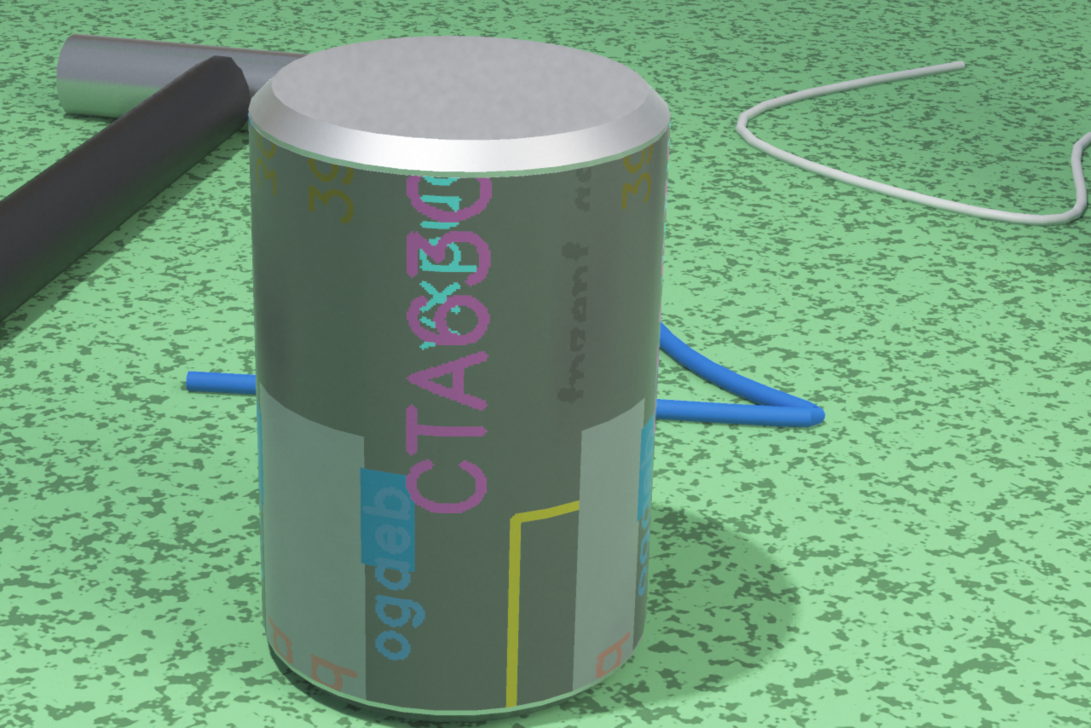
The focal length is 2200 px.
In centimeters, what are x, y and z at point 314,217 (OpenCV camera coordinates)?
(-3.8, -2.4, 36.6)

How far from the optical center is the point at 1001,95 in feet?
2.59

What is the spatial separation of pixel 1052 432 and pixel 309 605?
0.21 m

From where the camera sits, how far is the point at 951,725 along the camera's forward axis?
15.87 inches

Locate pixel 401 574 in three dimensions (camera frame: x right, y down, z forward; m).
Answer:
(-0.025, 0.037, 0.384)

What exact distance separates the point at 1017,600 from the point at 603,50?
1.396 feet

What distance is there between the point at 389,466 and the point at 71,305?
0.752 ft

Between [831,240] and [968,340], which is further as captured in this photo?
[831,240]

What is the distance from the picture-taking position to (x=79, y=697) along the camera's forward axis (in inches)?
15.91

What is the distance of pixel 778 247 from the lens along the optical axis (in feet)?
2.09

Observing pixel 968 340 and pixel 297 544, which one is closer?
pixel 297 544

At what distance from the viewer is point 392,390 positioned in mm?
371

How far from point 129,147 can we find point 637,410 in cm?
28.3

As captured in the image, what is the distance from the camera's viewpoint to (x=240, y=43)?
2.717 feet

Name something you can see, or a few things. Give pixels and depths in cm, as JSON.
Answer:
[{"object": "hammer", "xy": [126, 147], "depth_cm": 63.0}]

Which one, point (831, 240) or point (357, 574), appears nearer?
point (357, 574)

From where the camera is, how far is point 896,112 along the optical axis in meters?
0.77

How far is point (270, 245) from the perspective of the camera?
0.38 metres
